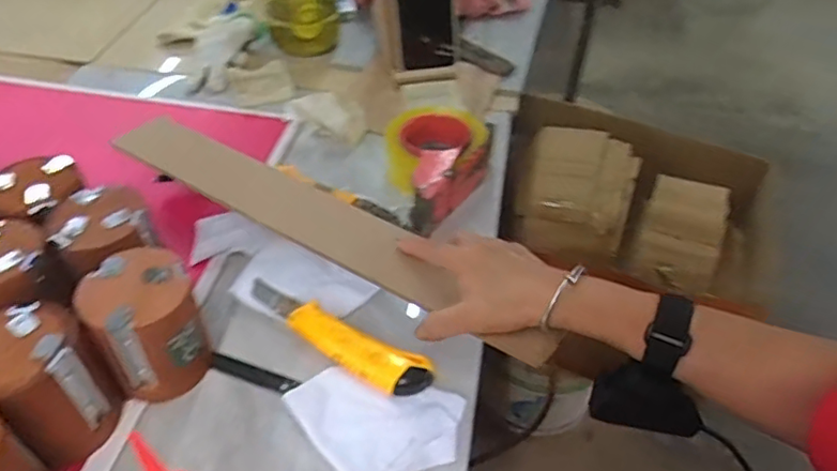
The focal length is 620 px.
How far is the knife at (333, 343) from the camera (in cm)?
54.1
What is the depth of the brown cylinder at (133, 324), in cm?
49.1
